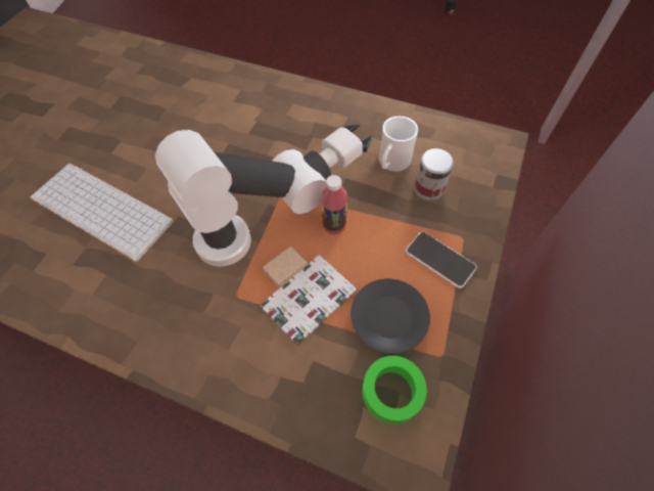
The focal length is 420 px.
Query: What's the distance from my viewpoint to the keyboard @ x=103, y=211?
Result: around 1.031 meters
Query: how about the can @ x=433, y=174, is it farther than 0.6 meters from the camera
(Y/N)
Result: Y
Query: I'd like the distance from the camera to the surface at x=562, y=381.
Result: around 0.917 meters
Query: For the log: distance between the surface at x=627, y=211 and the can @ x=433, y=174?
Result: around 0.403 meters
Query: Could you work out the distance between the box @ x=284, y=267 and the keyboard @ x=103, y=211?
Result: around 0.481 meters
